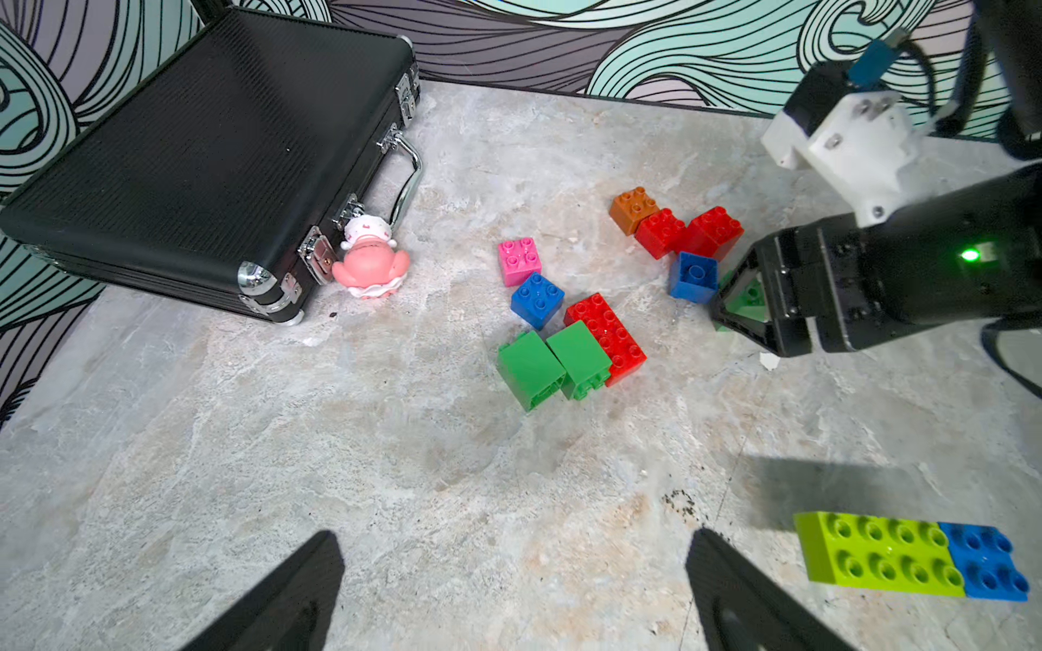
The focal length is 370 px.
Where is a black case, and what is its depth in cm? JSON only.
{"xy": [197, 140], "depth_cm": 29.5}
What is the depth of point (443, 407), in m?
0.270
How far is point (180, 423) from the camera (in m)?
0.259
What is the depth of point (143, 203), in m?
0.265
